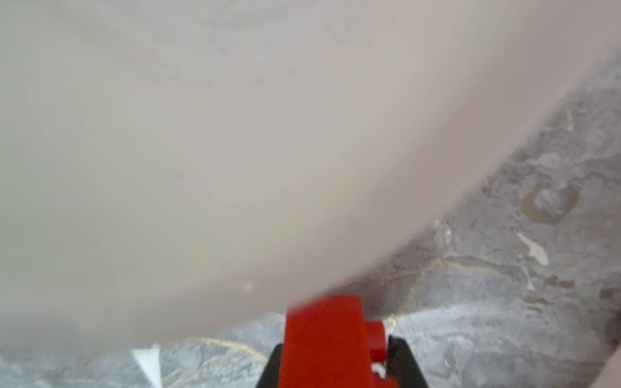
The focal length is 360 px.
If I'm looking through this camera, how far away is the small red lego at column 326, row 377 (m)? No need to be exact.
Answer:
approximately 0.08 m
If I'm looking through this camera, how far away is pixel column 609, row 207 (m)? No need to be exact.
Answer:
approximately 0.09 m
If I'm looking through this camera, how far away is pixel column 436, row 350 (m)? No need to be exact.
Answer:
approximately 0.11 m
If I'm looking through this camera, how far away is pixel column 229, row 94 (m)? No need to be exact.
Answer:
approximately 0.09 m
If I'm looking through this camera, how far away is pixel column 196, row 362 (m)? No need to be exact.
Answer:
approximately 0.12 m
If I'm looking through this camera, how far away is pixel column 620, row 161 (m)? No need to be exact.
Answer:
approximately 0.08 m
